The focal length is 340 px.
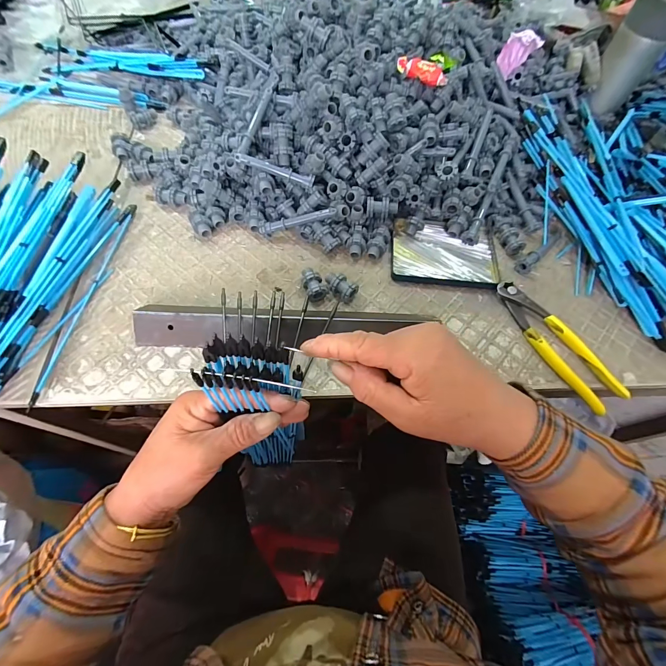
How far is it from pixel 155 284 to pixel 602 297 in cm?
53.2

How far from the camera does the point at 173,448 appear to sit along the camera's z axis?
23.3 cm

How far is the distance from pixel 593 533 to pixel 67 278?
511mm

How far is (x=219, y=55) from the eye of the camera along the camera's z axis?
51.7 cm

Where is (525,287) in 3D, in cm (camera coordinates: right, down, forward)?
(23.4, -5.5, 41.6)

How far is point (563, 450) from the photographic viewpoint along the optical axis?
20.3cm

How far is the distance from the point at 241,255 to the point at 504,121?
40.3 centimetres

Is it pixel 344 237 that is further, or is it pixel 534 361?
pixel 344 237

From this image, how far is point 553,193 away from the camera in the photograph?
44.3cm

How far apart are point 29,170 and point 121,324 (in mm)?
197

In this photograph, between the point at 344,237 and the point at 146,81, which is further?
the point at 146,81

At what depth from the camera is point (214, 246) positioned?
42.4 cm

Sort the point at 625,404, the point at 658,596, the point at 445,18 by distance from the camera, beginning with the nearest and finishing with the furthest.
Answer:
the point at 658,596, the point at 445,18, the point at 625,404

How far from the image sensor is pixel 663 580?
0.656ft

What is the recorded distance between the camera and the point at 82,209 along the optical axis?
1.271 ft

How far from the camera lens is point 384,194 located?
42.3 cm

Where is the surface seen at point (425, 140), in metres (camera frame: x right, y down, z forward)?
(0.113, -0.237, 0.421)

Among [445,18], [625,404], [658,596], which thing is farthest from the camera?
[625,404]

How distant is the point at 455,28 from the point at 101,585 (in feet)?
2.353

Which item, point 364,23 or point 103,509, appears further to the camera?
point 364,23

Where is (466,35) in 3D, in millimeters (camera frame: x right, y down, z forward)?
(188, -418, 482)

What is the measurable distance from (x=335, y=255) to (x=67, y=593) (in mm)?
377

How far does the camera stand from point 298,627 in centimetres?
28.2
